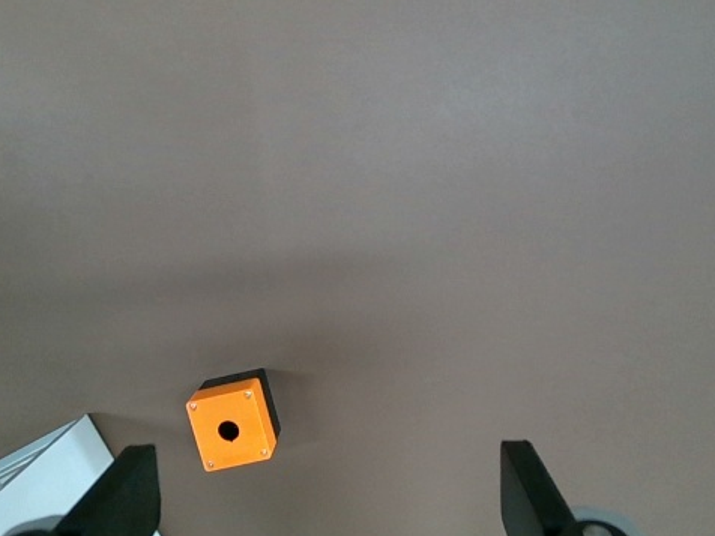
Given 0.3 metres, is the spot at (652, 116) nearer the camera than that? Return a boolean.
=> False
Given 1.1 metres, is the spot at (582, 337) nearer the camera than that? Return a boolean.
=> True
Given 1.3 metres, is the spot at (588, 3) nearer the camera than that? Return a boolean.
=> True
Given 0.2 metres, is the spot at (529, 144) nearer the camera than that? Return a boolean.
=> False
Given 0.27 metres, is the spot at (200, 323) nearer the camera than that? Return a boolean.
=> False
